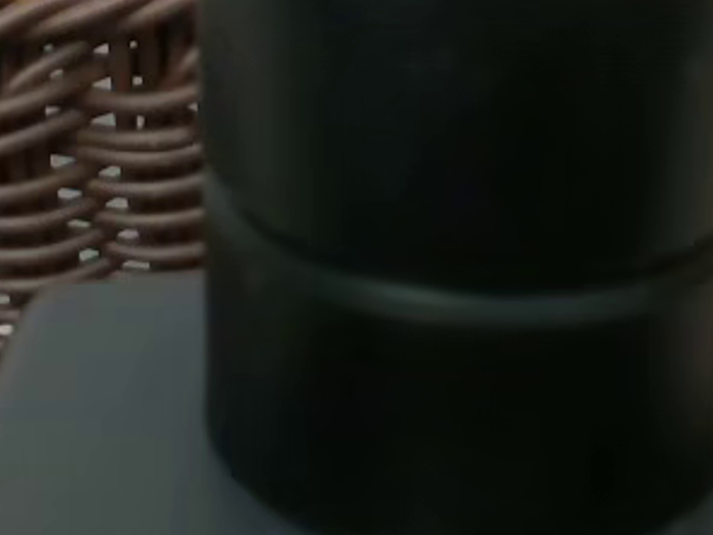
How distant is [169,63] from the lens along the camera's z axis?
0.639 feet

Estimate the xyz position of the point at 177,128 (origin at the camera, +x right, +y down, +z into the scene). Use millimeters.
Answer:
(-25, -19, 203)

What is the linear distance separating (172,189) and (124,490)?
0.426ft

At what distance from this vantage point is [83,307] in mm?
98

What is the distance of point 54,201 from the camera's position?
207mm

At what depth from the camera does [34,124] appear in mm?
197

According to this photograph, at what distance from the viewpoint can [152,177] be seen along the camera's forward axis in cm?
20.7

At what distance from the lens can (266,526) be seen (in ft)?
0.259

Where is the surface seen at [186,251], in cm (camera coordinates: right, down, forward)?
(-2.5, -0.2, 21.6)

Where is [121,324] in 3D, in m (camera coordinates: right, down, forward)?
(-0.015, 0.004, 0.096)

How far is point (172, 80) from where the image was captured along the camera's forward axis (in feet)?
0.643

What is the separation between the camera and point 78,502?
0.080 meters

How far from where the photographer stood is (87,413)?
8.7 cm
